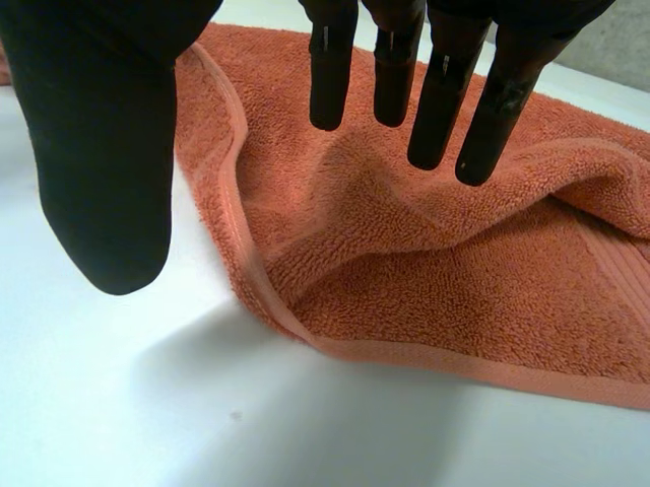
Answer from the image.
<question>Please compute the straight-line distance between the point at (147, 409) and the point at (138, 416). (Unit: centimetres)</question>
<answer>Approximately 0.3 centimetres</answer>
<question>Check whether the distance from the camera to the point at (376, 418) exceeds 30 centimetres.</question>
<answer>No</answer>
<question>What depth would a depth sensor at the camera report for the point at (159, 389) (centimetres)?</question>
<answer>Approximately 13.2 centimetres</answer>
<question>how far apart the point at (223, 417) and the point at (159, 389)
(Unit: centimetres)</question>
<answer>Approximately 2.4 centimetres</answer>
